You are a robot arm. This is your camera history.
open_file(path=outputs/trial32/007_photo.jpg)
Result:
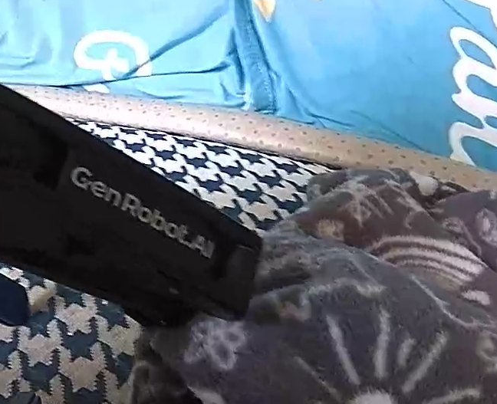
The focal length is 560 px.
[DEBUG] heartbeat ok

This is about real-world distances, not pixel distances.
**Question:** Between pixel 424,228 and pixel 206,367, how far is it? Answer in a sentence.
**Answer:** I'd say 5.1 inches.

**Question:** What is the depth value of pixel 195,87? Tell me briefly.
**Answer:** Depth: 16.5 inches.

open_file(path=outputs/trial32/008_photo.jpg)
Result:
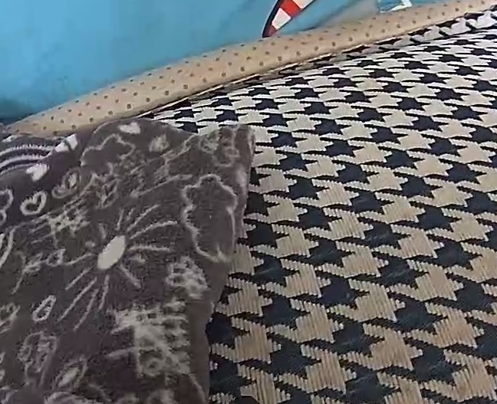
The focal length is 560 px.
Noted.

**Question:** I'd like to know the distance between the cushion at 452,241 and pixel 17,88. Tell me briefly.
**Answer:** Roughly 11.9 inches in a straight line.

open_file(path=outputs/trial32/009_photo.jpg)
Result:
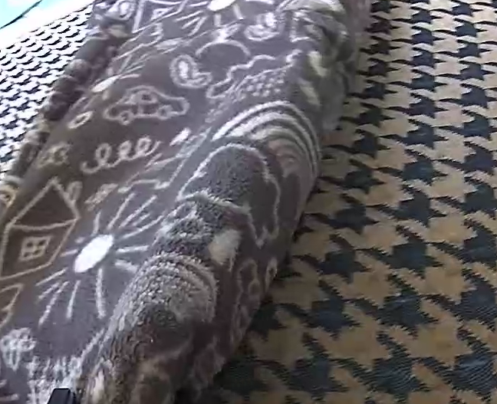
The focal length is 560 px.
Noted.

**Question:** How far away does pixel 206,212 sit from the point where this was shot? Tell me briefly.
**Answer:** 6.0 inches, roughly.

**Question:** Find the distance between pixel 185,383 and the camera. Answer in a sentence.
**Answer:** The camera is 4.9 inches from pixel 185,383.

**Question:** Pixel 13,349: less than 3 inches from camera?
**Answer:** no

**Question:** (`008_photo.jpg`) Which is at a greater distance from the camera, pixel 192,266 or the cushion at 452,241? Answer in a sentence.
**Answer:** The cushion at 452,241 is further away.

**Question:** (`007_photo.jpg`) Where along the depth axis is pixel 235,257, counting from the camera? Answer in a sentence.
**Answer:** I'd estimate 4.8 inches.

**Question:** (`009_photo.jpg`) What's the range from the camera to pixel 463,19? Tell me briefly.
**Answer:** 11.2 inches.

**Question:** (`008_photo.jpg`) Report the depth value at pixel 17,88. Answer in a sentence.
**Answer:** The depth is 14.8 inches.

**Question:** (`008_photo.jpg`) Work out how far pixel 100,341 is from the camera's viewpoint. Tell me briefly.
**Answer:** 6.5 inches or so.

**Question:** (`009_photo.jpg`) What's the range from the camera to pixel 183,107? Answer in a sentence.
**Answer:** The camera is 9.5 inches from pixel 183,107.

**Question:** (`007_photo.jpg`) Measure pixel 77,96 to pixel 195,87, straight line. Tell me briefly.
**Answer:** 4.0 inches or so.

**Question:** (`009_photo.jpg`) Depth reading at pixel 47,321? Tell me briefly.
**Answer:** About 6.2 inches from the camera.

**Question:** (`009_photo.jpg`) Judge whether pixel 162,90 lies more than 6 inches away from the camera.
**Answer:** yes

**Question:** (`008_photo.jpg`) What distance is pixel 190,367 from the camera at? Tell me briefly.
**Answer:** Somewhere near 6.9 inches.

